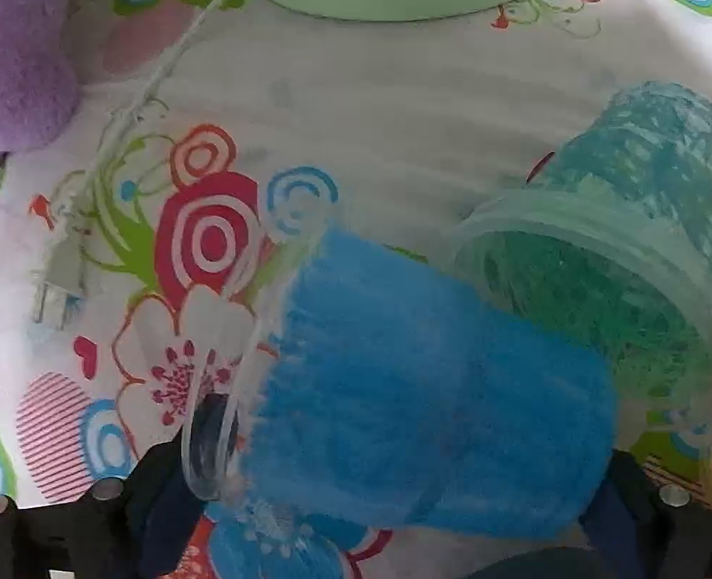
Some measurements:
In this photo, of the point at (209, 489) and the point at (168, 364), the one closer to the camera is the point at (209, 489).
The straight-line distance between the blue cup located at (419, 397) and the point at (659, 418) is 104 millimetres.
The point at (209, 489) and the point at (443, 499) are 48 millimetres apart.
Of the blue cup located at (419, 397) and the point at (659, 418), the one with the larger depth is the point at (659, 418).
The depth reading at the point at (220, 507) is 136 millimetres.
